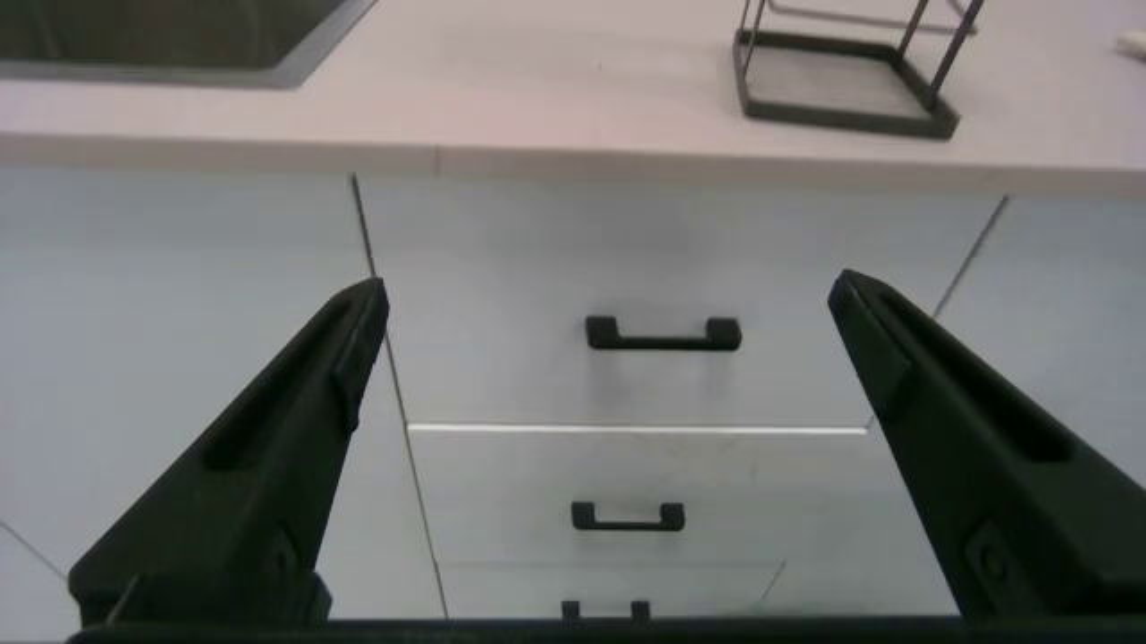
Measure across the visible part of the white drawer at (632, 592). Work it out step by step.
Actual size ≈ 36.1 cm
Edge pixels: (443, 592), (765, 592)
Apparent size = 765 − 443 = 322 px
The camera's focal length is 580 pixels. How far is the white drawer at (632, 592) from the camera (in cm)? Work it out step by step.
Distance = focal length × actual size ÷ apparent size = 580 × 36.1 ÷ 322 = 65.0 cm
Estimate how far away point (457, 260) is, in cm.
33.5
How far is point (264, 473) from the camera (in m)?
0.078
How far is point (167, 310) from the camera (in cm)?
35.5
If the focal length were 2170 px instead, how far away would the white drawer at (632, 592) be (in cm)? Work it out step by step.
Distance = focal length × actual size ÷ apparent size = 2170 × 36.1 ÷ 322 = 243.3 cm
